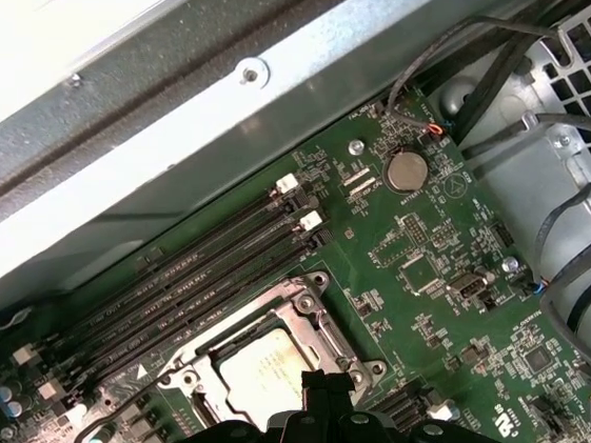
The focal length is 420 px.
Can you tell how far the spot at pixel (476, 82) is from the camera? Report lengths in m.
about 0.225 meters
how far away is the coin battery near (405, 169) from the camera in this shot
Report lengths in m.
about 0.207 meters
Estimate the distance between the camera and the spot at pixel (43, 227). Report lengths in m.
about 0.063 meters
Which is farther from the spot the photo was taken from, the metal case wall near (280, 86) or the spot at pixel (469, 337)?
the spot at pixel (469, 337)
Report the depth value at the spot at pixel (157, 152). Report lengths in m.
about 0.063 meters
In three-dimensional space, how far apart are the metal case wall near (280, 86) and the spot at pixel (336, 187)? Report lengths in m.
about 0.151 meters
The spot at pixel (356, 415) or the spot at pixel (336, 187): which one is farther away from the camera?
the spot at pixel (336, 187)
